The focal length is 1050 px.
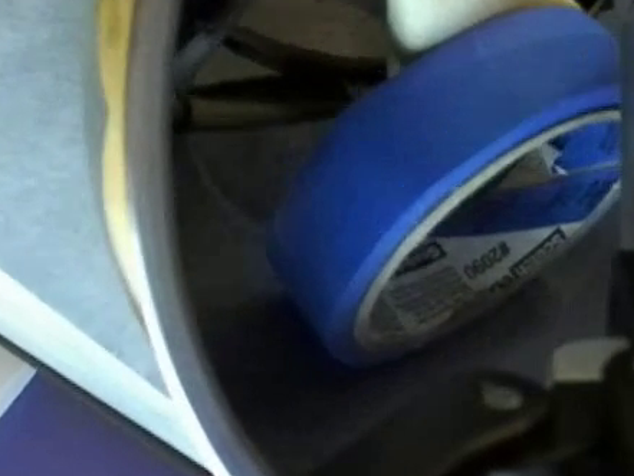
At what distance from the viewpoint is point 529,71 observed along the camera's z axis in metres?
0.20

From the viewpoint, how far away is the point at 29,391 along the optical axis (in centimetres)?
100.5

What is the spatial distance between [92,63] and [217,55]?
1.09 inches

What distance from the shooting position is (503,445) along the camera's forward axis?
0.369 feet

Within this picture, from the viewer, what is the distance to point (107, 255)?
0.24 m

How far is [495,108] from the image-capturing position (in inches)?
7.85

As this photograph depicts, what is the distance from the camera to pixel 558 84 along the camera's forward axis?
20.1 centimetres

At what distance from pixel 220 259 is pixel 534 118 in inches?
3.42

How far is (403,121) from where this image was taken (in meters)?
0.20

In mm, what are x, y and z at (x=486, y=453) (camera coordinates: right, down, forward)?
(18, 23, 111)

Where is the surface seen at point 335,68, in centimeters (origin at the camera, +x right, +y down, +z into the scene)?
(0.5, -4.1, 25.7)

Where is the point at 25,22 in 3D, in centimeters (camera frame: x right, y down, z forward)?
(-5.6, -4.2, 21.8)

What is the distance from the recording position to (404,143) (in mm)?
204

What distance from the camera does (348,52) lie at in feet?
0.87
